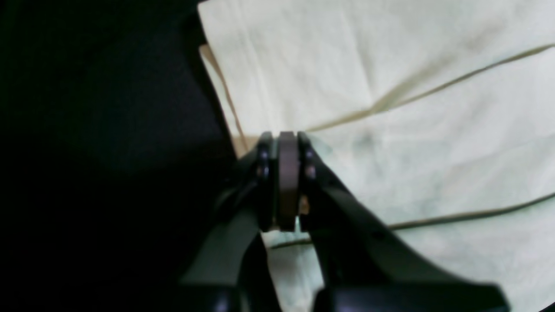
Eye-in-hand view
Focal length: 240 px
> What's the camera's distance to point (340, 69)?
~0.124 meters.
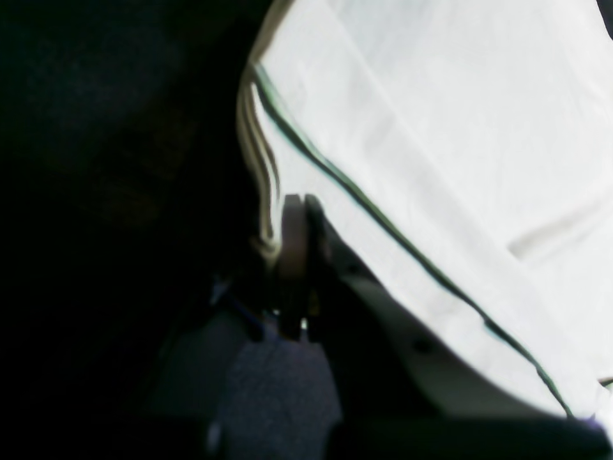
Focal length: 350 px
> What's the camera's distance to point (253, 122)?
~0.103 meters.
